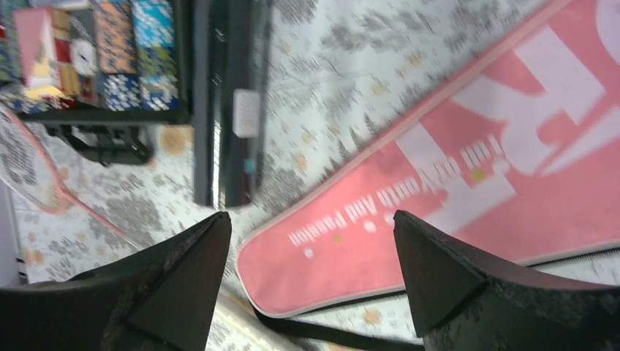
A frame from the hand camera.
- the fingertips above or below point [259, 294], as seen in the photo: above
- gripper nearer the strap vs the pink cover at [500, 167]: pink cover
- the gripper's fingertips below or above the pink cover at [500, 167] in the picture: below
